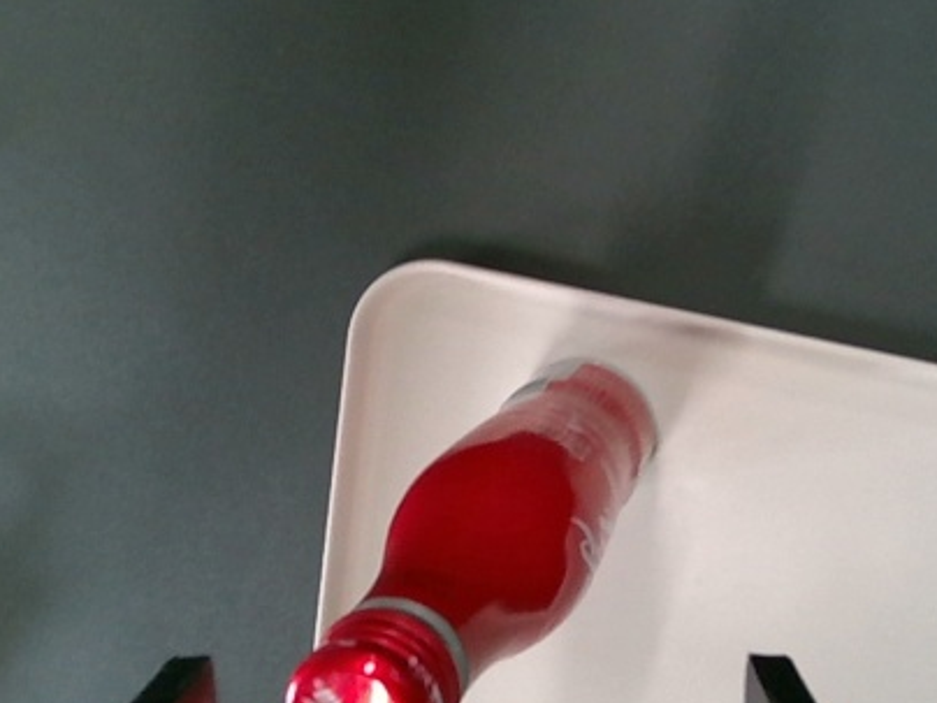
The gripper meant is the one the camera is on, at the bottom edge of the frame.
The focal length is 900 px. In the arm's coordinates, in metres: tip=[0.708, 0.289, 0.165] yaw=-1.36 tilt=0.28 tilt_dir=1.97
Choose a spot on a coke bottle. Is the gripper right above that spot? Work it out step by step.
Coke bottle: at (513, 534)
Where the gripper would land: (555, 545)
Gap right in the picture ~ -0.008 m
Gap up in the picture ~ 0.005 m
Picture right, in the arm's axes = (cos(yaw), sin(yaw)) = (cos(-1.36), sin(-1.36)) = (0.209, -0.978)
Picture up, in the arm's axes = (-sin(yaw), cos(yaw)) = (0.978, 0.209)
Move = gap right * picture right + gap up * picture up = -0.008 * (0.209, -0.978) + 0.005 * (0.978, 0.209) = (0.003, 0.009) m
Goal = tip + move = (0.708, 0.289) + (0.003, 0.009) = (0.711, 0.298) m
Length of the move = sqrt(0.003**2 + 0.009**2) = 0.009 m
Lined up (within 0.02 m)? 0.009 < 0.02, so yes
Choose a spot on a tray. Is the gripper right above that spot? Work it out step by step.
Tray: at (840, 574)
Where the gripper would land: (555, 545)
Gap right in the picture ~ 0.073 m
Gap up in the picture ~ -0.052 m
Picture right, in the arm's axes = (cos(yaw), sin(yaw)) = (cos(-1.36), sin(-1.36)) = (0.209, -0.978)
Picture up, in the arm's axes = (-sin(yaw), cos(yaw)) = (0.978, 0.209)
Move = gap right * picture right + gap up * picture up = 0.073 * (0.209, -0.978) + (-0.052) * (0.978, 0.209) = (-0.036, -0.082) m
Goal = tip + move = (0.708, 0.289) + (-0.036, -0.082) = (0.672, 0.207) m
Length of the move = sqrt((-0.036)**2 + (-0.082)**2) = 0.090 m
Lined up (within 0.02 m)? 0.090 >= 0.02, so no
